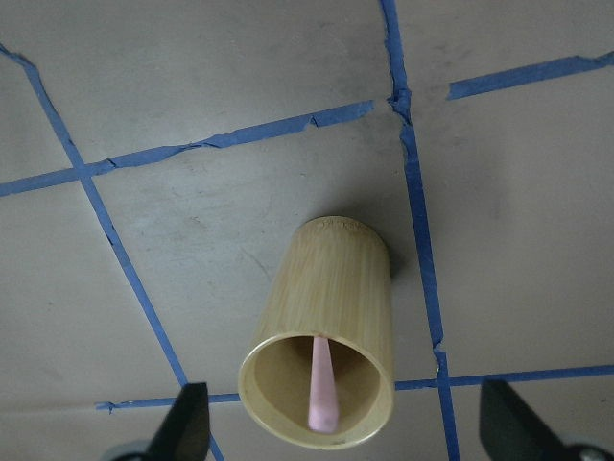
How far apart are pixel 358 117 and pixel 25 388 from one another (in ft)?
1.461

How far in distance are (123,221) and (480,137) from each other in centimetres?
26.8

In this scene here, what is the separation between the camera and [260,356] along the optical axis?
0.788 feet

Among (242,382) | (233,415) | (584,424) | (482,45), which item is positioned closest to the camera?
(242,382)

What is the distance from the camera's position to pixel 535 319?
33.6 centimetres

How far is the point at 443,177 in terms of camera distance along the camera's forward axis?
29.6 centimetres

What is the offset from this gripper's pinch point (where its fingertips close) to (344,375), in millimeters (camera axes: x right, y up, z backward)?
(10, -35, -125)

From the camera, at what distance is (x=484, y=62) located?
0.855ft

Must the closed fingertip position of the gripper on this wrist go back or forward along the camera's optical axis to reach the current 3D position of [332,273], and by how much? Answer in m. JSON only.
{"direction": "forward", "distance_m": 0.093}

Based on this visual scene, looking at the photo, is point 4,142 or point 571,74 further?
point 4,142

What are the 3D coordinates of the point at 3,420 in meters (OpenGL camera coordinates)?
(-0.349, -0.217, -0.495)

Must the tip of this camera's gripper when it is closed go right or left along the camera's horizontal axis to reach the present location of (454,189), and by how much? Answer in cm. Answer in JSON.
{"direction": "right", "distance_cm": 8.4}

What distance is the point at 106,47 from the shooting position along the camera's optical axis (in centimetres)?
28.7

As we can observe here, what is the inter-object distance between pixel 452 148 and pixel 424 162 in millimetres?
19

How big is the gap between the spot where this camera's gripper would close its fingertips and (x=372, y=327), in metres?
0.070

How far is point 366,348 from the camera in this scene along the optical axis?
0.688ft

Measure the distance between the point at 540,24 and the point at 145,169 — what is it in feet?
0.889

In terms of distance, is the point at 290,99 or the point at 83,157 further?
the point at 83,157

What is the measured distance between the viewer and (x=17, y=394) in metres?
0.469

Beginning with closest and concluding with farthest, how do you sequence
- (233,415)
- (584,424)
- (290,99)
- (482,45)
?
(482,45) < (290,99) < (584,424) < (233,415)

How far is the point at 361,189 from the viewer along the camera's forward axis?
1.010 ft

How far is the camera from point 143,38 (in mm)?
281

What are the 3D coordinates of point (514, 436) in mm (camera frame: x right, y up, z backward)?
(55, -57, -121)

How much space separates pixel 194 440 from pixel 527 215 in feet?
0.847

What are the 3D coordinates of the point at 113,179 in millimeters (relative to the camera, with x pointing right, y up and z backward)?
(-149, 36, -331)

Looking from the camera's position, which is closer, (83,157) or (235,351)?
(83,157)

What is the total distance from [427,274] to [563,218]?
9.8 cm
